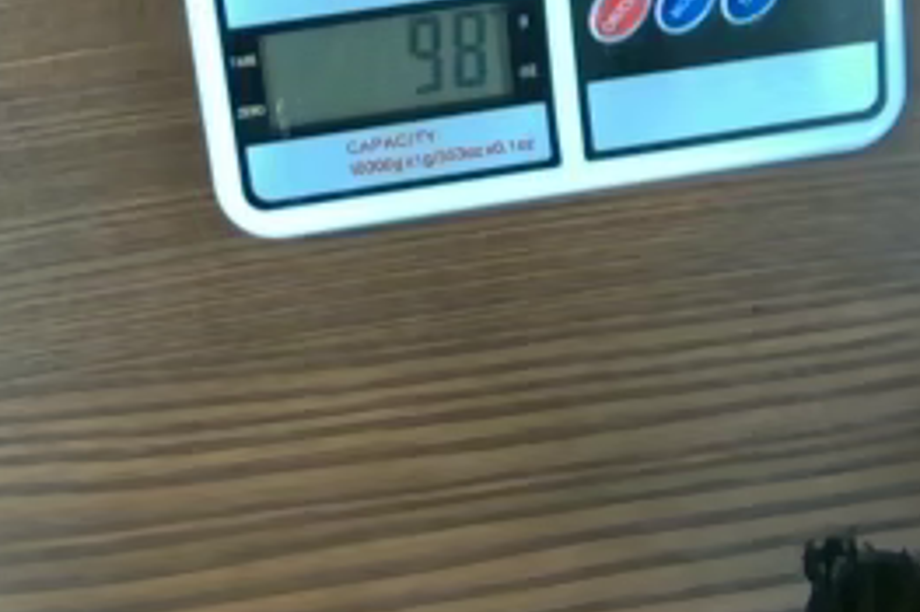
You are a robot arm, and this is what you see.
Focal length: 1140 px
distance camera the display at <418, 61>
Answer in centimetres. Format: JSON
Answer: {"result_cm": 23.8}
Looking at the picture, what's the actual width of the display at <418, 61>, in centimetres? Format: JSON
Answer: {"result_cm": 2.0}
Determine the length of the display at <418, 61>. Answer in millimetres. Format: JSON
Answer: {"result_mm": 51}
